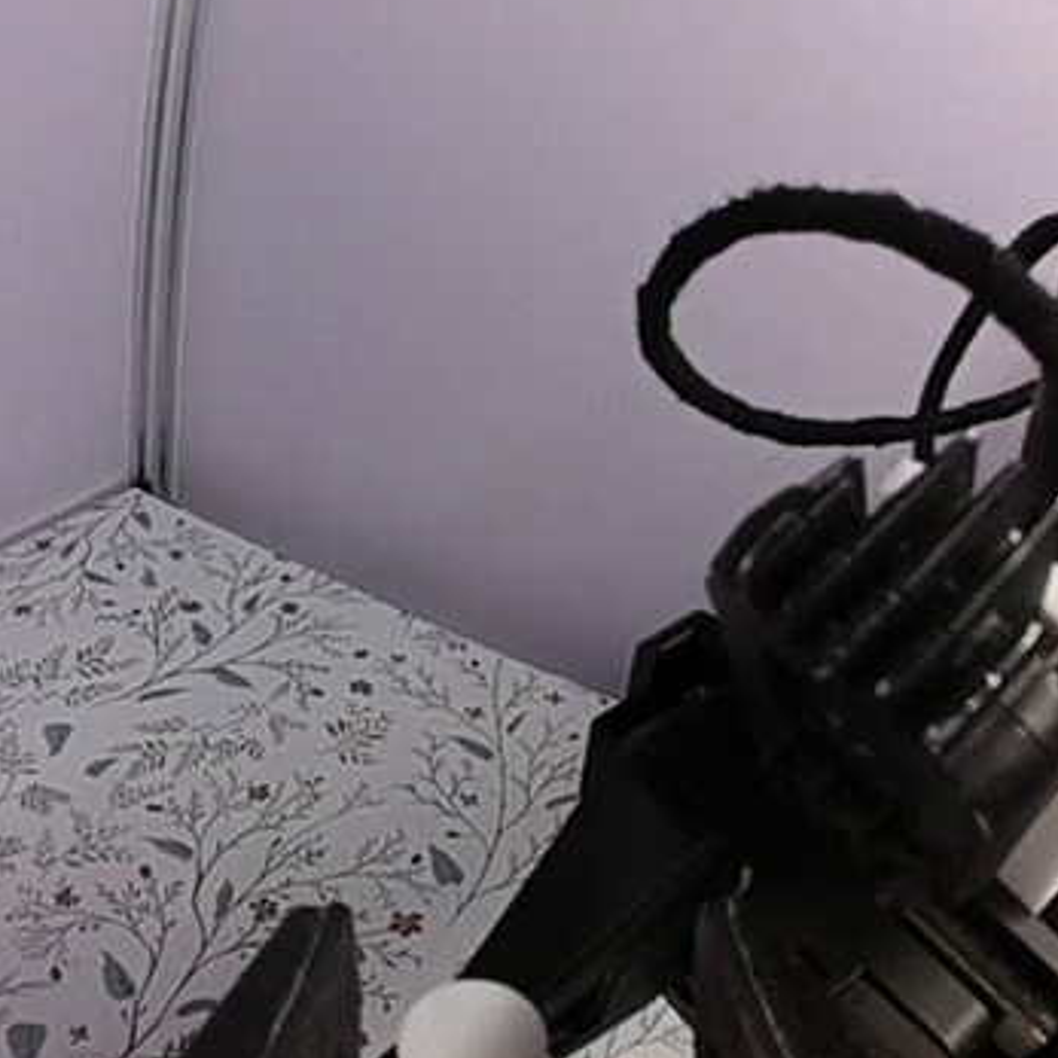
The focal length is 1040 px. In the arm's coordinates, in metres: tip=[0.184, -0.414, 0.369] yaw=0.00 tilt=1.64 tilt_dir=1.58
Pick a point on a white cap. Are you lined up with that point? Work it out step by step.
White cap: at (468, 1035)
Spot straight below the gripper: (510, 1004)
Offset right in the picture ≈ -0.004 m
Offset up in the picture ≈ -0.005 m
Picture right, in the arm's axes = (cos(yaw), sin(yaw)) = (cos(0.00), sin(0.00)) = (1.000, 0.000)
Picture up, in the arm's axes = (-sin(yaw), cos(yaw)) = (0.000, 1.000)
Move = offset right × picture right + offset up × picture up = -0.004 × (1.000, 0.000) + (-0.005) × (0.000, 1.000) = (-0.004, -0.005) m
Target = tip + move = (0.184, -0.414) + (-0.004, -0.005) = (0.180, -0.419) m
Distance to move = √((-0.004)² + (-0.005)²) = 0.006 m
Lined up (within 0.02 m)? 0.006 < 0.02, so yes
